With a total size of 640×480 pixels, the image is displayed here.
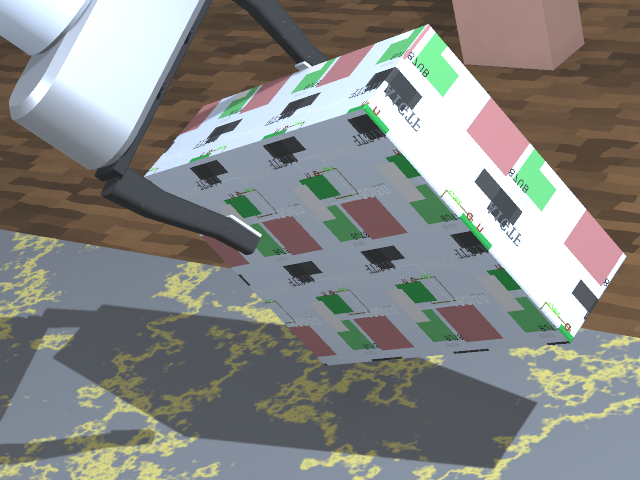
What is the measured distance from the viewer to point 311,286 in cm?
97.1

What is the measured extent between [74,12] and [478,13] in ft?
7.850

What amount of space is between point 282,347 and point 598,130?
6.030 ft

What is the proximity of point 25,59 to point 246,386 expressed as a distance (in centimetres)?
285.3

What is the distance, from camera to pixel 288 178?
89.2cm

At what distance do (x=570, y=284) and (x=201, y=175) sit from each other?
218 mm

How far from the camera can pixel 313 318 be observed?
1001mm

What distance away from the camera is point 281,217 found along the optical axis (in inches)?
36.58

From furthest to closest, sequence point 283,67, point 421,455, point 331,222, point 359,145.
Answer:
point 283,67 → point 421,455 → point 331,222 → point 359,145

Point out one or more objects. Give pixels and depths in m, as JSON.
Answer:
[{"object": "box", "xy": [393, 208], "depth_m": 0.853}]

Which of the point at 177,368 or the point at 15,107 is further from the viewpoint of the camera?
the point at 177,368

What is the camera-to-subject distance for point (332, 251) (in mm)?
925

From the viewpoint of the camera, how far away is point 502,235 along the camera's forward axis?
2.745ft

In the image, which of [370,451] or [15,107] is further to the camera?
[370,451]

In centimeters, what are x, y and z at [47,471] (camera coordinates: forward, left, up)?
(104.2, 16.5, -14.0)

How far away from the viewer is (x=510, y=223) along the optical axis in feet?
2.756

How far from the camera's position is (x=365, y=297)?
0.943 metres

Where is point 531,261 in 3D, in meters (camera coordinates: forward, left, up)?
(0.845, -0.104, -0.011)
